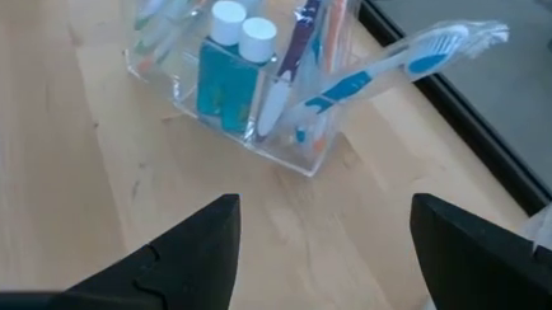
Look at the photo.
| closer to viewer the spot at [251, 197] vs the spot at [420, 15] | spot at [251, 197] |
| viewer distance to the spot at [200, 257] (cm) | 7.3 |
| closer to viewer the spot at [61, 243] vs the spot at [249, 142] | spot at [61, 243] |
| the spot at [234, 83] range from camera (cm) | 27.8 |
